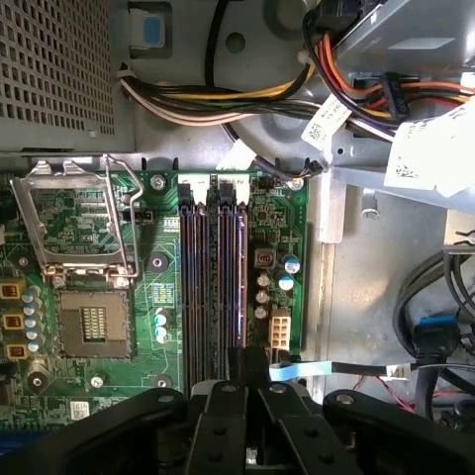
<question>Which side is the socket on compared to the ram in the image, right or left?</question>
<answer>left</answer>
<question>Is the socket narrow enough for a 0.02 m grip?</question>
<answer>No.</answer>
